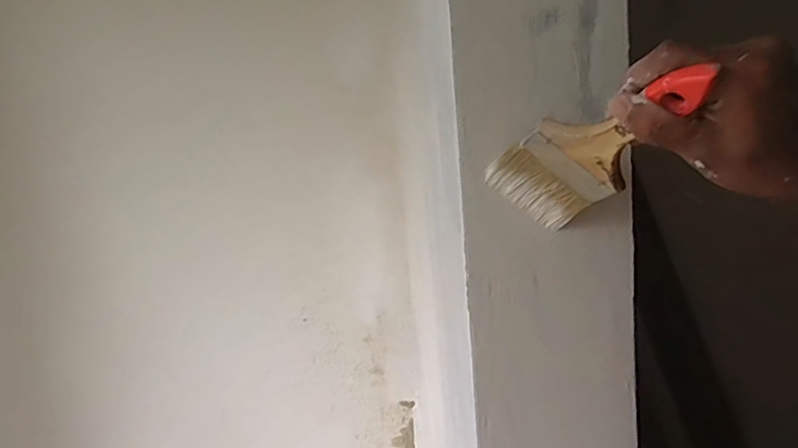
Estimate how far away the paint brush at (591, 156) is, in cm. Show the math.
Opposite edges: (505, 198), (720, 65)
Actual size across the line of sight ≈ 17.0 cm
Size in the image = √((720 − 505)² + (198 − 65)²) = 253 px
Focal length ≈ 520 px
Distance from the camera = focal length × actual size / size in the image = 520 × 17.0 / 253 = 34.9 cm
